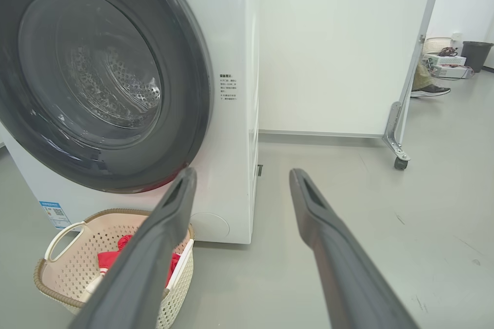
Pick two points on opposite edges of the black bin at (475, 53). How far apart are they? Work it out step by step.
Real size ≈ 24.1 cm
Edges: (462, 47), (486, 59)
Apparent size = √((486 - 462)² + (59 - 47)²) = 27 px
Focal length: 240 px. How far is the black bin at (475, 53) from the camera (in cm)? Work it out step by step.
Depth = focal length · real size / apparent size = 240 · 24.1 / 27 = 214.2 cm
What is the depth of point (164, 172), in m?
0.448
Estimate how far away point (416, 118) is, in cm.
133.3
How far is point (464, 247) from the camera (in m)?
0.597
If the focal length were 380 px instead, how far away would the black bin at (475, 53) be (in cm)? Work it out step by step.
Depth = focal length · real size / apparent size = 380 · 24.1 / 27 = 339.2 cm
